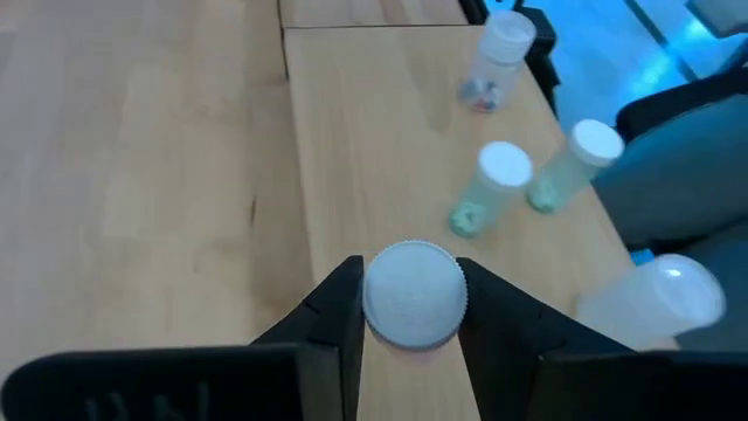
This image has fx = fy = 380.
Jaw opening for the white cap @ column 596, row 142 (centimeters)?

2.7 cm.

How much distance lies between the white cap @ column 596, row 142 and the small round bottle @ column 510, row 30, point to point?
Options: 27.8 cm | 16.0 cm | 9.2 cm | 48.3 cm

9.2 cm

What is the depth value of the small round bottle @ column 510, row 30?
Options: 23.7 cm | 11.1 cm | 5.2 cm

23.7 cm

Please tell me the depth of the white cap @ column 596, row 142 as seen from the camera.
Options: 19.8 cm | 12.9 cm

19.8 cm

